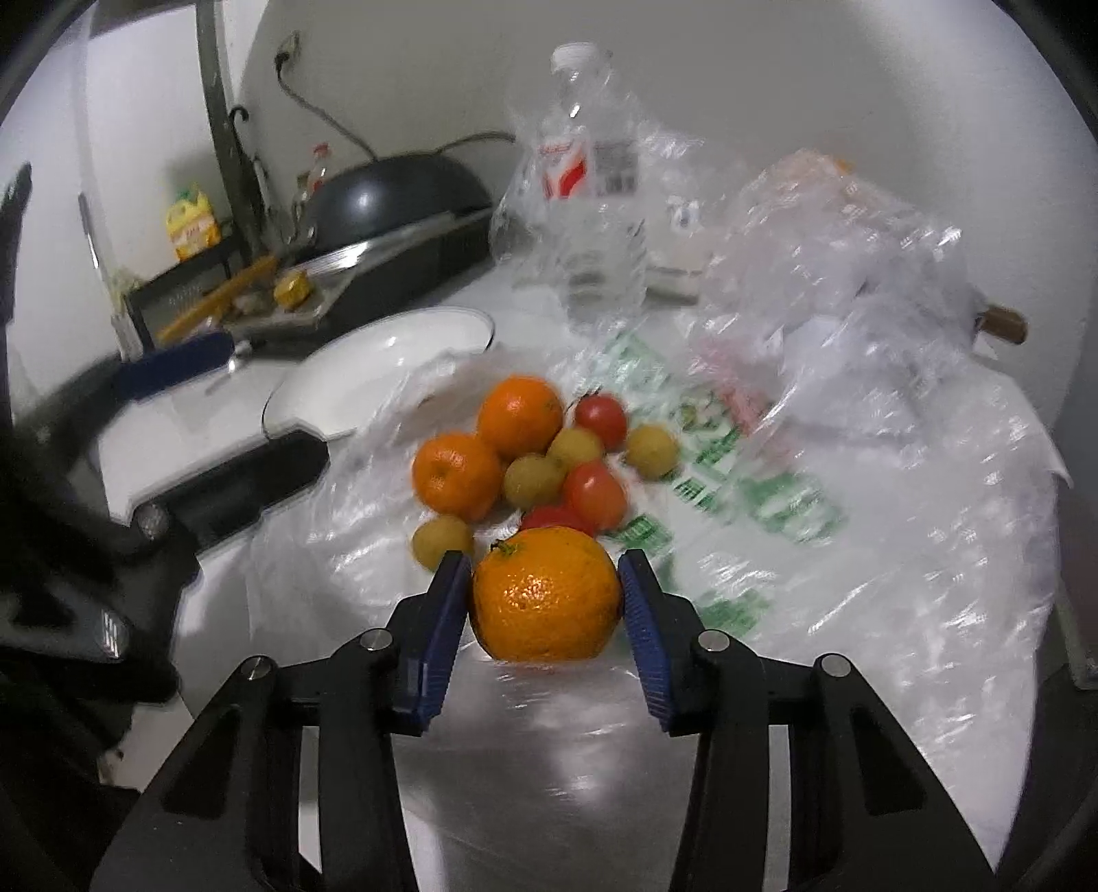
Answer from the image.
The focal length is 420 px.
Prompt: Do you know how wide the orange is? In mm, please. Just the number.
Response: 38

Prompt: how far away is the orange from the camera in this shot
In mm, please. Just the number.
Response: 96

